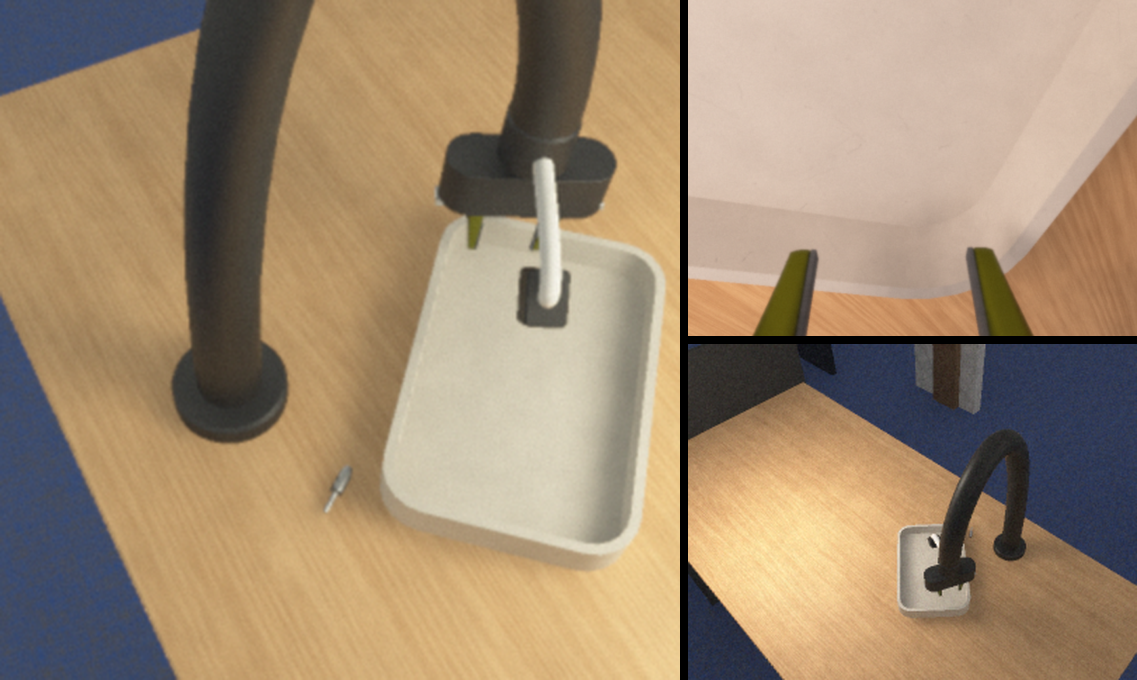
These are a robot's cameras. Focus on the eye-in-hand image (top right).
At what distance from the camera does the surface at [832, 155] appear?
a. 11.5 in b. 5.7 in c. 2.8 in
b
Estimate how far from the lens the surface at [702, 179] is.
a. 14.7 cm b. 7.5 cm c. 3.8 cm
a
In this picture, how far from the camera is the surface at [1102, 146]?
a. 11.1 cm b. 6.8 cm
a
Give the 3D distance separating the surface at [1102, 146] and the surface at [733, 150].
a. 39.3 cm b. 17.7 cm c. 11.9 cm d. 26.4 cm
c
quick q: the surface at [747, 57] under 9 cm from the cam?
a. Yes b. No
b
